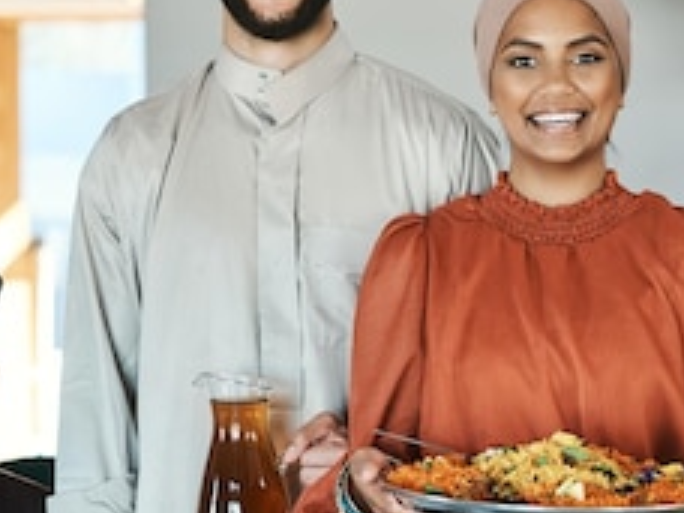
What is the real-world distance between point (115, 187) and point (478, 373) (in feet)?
1.68

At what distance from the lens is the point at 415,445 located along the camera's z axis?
1916 mm

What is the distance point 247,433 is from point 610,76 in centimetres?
55

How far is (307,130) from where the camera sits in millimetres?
2117

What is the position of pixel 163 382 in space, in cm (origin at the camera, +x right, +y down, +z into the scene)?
(-20, 15, 207)

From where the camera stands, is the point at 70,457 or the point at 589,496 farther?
the point at 70,457

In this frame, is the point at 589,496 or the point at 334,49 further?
the point at 334,49

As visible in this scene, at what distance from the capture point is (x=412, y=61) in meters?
5.21

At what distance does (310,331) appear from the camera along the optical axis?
6.81 feet

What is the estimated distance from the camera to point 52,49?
1048 cm

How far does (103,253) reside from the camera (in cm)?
212

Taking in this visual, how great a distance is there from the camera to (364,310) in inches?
75.9

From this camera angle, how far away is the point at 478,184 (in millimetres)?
2127

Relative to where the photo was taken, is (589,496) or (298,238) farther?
(298,238)

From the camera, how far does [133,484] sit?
2093 millimetres

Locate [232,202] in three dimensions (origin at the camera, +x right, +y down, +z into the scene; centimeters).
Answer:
(-13, -6, 210)

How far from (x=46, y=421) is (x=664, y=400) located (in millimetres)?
7420

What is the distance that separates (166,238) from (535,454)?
56cm

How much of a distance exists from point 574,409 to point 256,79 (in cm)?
56

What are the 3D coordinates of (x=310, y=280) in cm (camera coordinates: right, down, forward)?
(-4, 3, 208)

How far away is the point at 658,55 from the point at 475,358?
3434 mm
